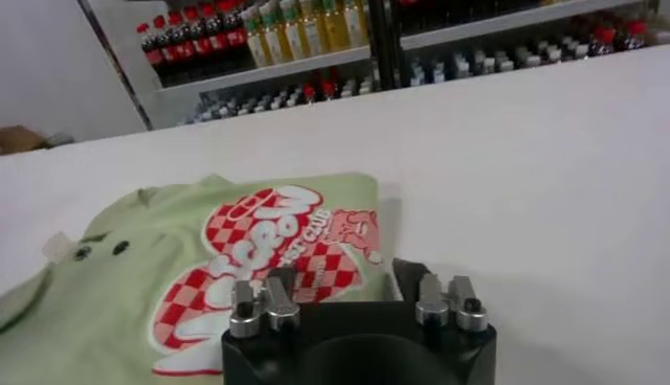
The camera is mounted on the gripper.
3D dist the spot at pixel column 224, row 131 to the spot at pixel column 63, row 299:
33.6 centimeters
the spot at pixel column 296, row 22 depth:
118.4 centimeters
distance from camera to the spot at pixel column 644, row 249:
22.0 centimeters
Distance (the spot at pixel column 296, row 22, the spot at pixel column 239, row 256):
111.9 centimeters
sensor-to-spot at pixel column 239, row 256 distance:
27.2 centimeters
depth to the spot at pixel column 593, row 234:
23.8 centimeters
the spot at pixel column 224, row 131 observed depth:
56.3 centimeters
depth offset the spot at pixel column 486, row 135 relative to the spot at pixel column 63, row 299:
7.7 centimeters
